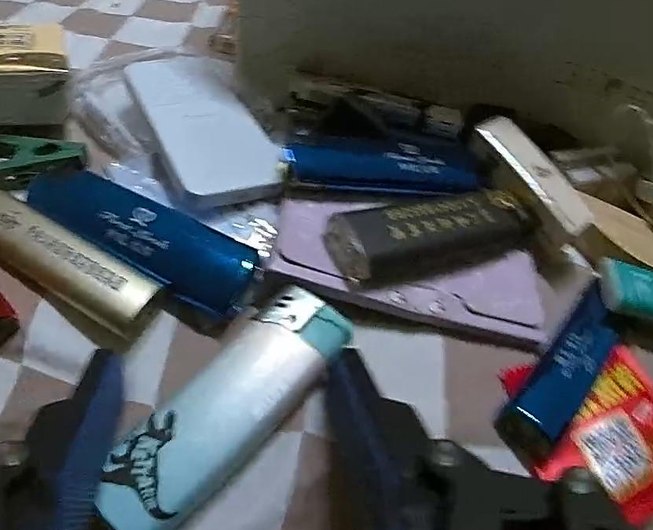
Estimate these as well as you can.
1. Between the spot at [318, 42] and the spot at [464, 482], what's the distance, in m?
0.179 m.
2. Find how much deeper the spot at [67, 323] is than the spot at [464, 482] in this image. [m]
0.042 m.
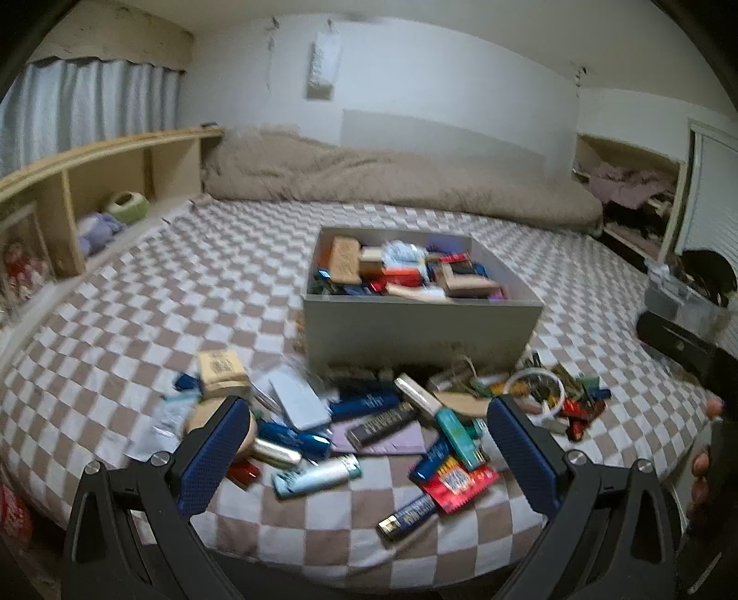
3. Between the spot at [457, 522] and the spot at [306, 436], what's the distance, in m?
0.163 m.
4. Find how much deeper the spot at [572, 214] is than the spot at [563, 356] in this image. [m]
0.629 m.
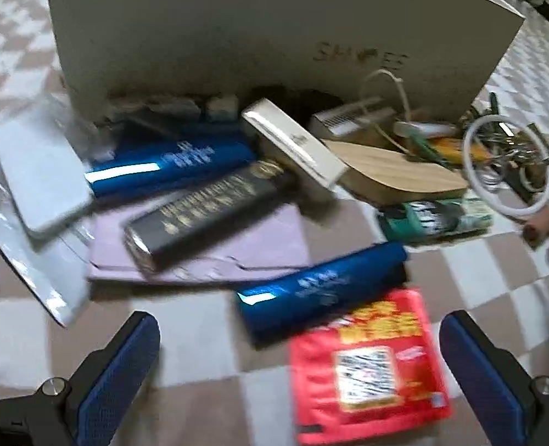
5. Between the spot at [360, 308] and the spot at [33, 294], what's the distance, in m?
0.140 m.
6. Find how much deeper the spot at [360, 308] is than the spot at [507, 440] in this image. [m]
0.083 m.
